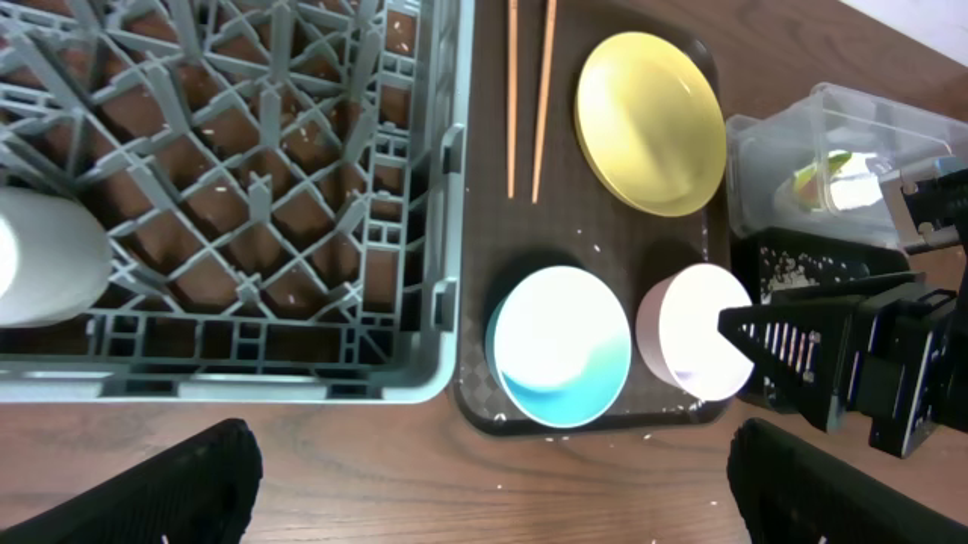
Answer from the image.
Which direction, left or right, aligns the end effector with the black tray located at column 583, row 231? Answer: Right
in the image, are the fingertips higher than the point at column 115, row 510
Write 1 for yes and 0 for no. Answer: 1
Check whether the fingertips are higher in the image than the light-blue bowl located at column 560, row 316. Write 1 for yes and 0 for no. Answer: 0
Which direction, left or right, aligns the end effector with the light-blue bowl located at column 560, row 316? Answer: Right
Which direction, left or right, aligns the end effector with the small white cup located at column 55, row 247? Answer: Left
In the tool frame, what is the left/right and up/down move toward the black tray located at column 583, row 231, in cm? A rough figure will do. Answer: Right by 9 cm, then down by 9 cm
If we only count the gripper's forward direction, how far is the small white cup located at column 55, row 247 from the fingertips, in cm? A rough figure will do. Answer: Roughly 14 cm
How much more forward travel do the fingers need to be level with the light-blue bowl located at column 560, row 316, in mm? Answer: Roughly 279 mm
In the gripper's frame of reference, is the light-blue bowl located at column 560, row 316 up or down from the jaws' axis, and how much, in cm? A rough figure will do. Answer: Down by 14 cm
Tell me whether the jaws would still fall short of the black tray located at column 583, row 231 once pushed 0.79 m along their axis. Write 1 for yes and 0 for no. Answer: 0
